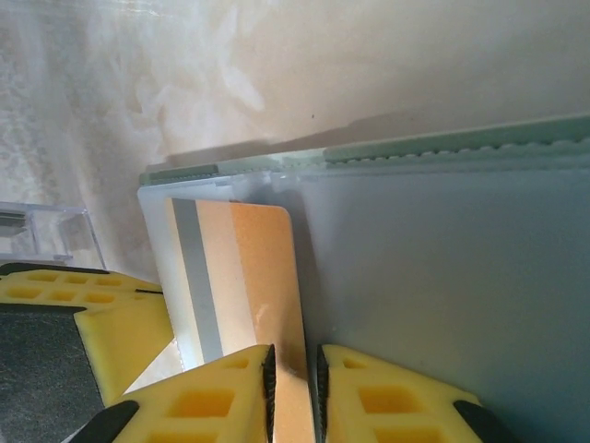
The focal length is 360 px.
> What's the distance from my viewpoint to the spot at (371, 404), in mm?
71 mm
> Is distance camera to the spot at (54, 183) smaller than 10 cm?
No
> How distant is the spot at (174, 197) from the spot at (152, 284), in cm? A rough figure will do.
6 cm
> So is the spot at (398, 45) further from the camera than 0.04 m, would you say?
Yes
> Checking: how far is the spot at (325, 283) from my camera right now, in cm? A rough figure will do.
9 cm
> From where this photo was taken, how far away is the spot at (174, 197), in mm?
117 mm
